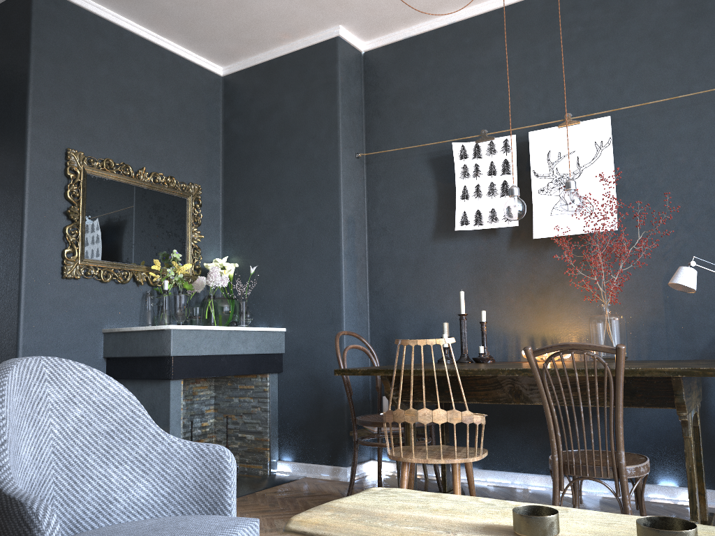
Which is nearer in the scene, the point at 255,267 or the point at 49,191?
the point at 49,191

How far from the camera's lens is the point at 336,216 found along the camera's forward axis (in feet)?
13.5

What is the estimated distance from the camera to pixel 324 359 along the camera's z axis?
406 cm

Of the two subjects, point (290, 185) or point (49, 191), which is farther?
point (290, 185)

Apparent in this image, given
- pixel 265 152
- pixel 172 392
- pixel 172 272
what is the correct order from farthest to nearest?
1. pixel 265 152
2. pixel 172 272
3. pixel 172 392

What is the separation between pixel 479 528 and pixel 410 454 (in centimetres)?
170

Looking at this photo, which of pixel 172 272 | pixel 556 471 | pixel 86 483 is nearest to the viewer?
pixel 86 483

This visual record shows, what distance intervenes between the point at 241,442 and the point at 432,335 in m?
1.50

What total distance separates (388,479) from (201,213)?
2.25m

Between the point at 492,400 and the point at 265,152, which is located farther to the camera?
the point at 265,152

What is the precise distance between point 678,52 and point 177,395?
334 centimetres

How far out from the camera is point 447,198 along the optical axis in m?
4.02

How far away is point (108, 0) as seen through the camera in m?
3.84

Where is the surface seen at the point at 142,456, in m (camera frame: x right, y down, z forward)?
(-0.54, 0.45, 1.55)

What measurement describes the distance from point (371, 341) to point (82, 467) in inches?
113

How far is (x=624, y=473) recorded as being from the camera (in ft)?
6.69

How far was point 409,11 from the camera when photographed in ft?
13.3

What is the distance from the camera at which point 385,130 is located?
4.31m

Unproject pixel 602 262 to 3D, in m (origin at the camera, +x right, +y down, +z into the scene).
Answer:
(1.26, -0.08, 3.18)

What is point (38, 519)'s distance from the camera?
3.30ft

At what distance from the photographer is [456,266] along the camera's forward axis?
12.9 ft

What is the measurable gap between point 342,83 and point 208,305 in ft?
5.75

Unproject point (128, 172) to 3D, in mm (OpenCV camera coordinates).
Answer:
(-1461, -676, 3955)
